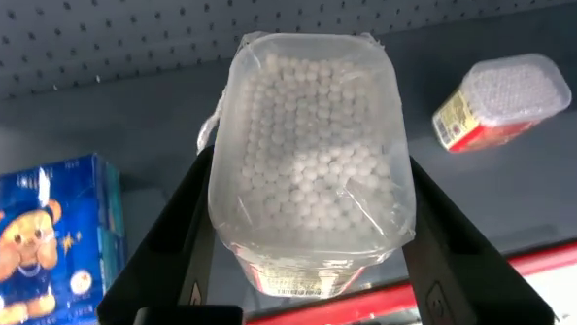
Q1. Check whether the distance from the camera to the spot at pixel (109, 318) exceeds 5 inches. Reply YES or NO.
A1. NO.

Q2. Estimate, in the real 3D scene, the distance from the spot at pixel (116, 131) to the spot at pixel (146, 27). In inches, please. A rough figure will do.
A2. In the real scene, the spot at pixel (116, 131) and the spot at pixel (146, 27) are separated by 5 inches, point to point.

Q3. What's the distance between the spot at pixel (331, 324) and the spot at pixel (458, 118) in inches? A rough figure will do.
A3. The vector from the spot at pixel (331, 324) to the spot at pixel (458, 118) has a length of 10 inches.

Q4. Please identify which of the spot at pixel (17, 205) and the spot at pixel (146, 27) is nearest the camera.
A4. In this photo, of the spot at pixel (17, 205) and the spot at pixel (146, 27), the one closer to the camera is the spot at pixel (17, 205).

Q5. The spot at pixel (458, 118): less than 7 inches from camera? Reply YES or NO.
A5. NO.

